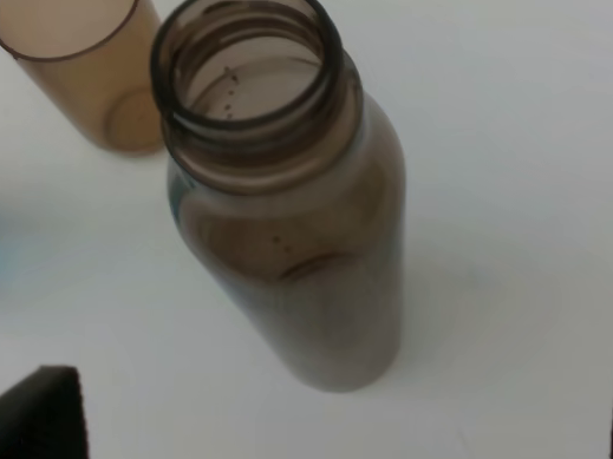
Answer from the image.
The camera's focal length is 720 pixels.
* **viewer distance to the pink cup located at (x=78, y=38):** 36.9 centimeters
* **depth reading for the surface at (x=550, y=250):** 36.9 centimeters
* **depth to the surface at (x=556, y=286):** 36.1 centimeters
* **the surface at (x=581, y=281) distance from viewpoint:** 36.1 centimeters
